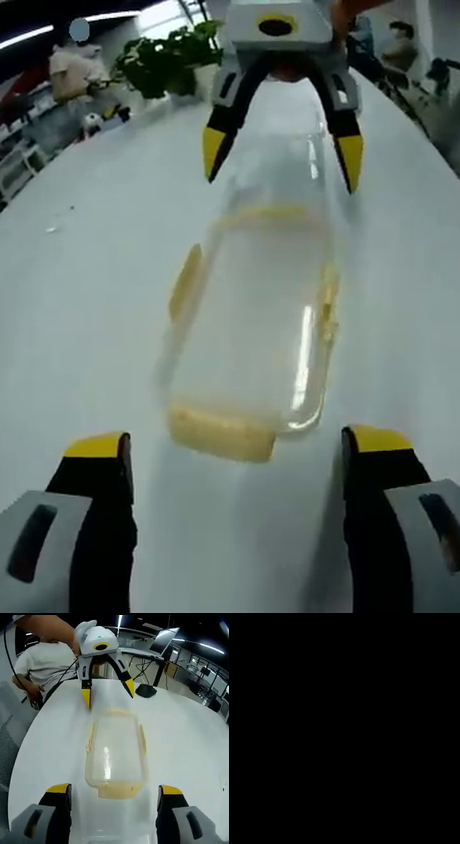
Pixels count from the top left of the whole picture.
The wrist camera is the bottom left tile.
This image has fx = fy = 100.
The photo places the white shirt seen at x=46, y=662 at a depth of 49.1 cm.
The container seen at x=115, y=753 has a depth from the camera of 18.8 cm.
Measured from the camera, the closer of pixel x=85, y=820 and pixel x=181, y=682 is pixel x=85, y=820.
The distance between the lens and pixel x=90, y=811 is 11.4 cm.
